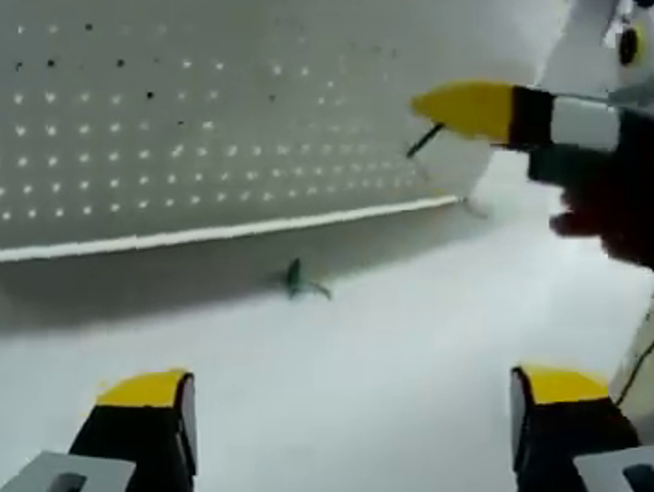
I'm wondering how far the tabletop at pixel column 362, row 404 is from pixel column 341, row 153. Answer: around 9.8 in
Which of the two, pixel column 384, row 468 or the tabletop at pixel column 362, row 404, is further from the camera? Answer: the tabletop at pixel column 362, row 404
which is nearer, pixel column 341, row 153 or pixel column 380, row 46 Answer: pixel column 380, row 46
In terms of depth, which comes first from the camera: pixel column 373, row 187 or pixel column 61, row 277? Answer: pixel column 61, row 277
